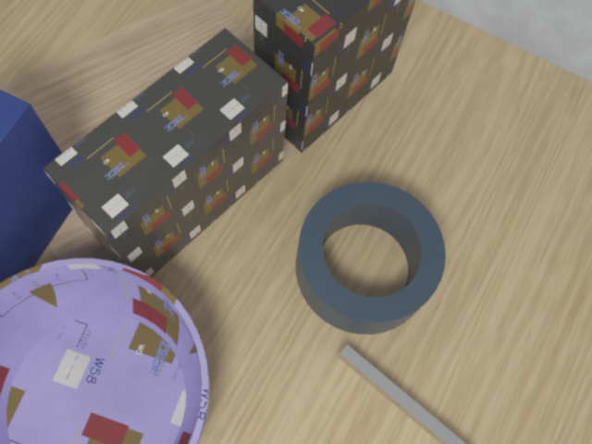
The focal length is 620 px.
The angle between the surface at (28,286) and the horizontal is 87°.
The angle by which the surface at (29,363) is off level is 1°.
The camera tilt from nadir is 21°.
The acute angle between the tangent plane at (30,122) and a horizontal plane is 90°.
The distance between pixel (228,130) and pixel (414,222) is 16.5 centimeters.
